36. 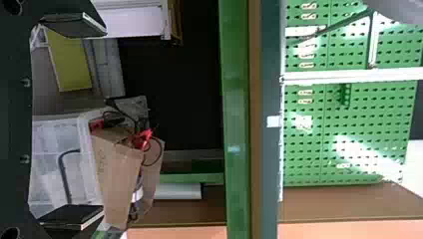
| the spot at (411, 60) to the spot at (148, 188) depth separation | 24.8 cm |
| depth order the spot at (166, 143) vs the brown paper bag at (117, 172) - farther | the spot at (166, 143) |
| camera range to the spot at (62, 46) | 94.3 cm |
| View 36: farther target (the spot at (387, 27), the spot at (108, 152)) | the spot at (387, 27) |
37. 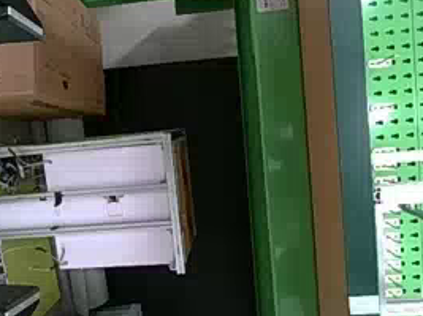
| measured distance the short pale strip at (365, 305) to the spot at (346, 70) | 23.2 cm |
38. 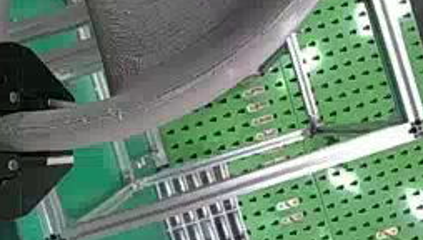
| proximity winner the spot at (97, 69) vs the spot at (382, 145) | the spot at (382, 145) |
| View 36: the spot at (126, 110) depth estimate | 90.7 cm |
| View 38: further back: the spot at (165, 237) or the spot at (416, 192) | the spot at (416, 192) |
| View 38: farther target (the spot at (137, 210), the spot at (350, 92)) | the spot at (350, 92) |
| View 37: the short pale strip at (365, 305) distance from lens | 33.8 cm |
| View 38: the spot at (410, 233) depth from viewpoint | 121.9 cm |
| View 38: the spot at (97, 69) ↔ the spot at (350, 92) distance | 94.0 cm |
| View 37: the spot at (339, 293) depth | 38.6 cm |
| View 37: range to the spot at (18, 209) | 87.8 cm |
